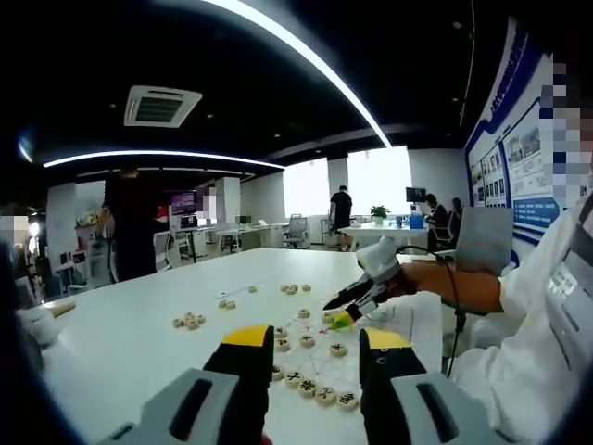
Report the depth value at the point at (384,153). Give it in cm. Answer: 439.4
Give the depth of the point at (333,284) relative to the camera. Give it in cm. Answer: 62.3
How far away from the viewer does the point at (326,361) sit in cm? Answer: 27.0
